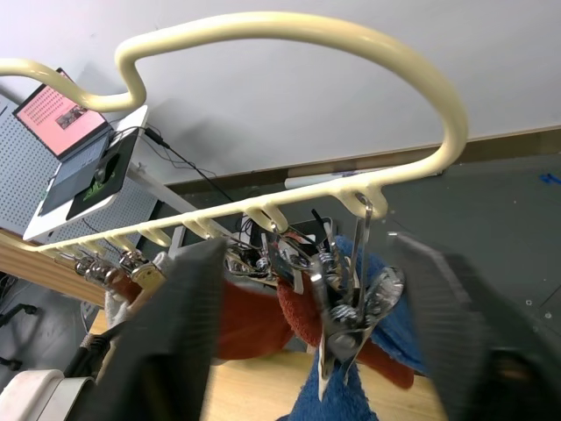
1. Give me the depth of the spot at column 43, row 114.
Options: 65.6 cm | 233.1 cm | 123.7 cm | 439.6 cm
123.7 cm
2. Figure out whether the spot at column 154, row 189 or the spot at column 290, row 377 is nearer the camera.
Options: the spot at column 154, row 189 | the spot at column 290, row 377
the spot at column 290, row 377
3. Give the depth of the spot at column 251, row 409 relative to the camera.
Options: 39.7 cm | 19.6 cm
39.7 cm
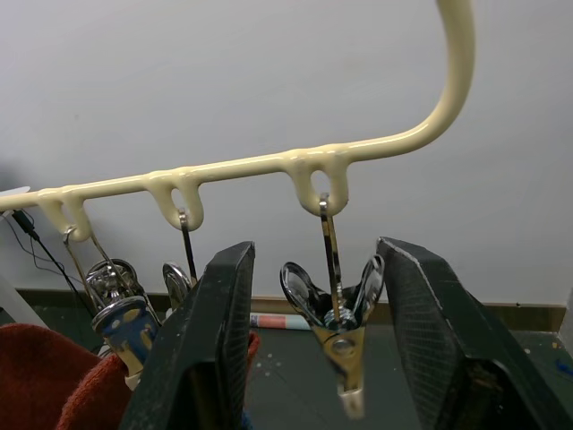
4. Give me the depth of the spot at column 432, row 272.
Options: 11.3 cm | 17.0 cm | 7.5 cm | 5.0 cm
7.5 cm
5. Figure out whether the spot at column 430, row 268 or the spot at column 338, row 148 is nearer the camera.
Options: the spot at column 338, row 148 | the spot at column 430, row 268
the spot at column 430, row 268
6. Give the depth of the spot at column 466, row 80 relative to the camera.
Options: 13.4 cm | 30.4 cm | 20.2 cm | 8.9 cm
8.9 cm
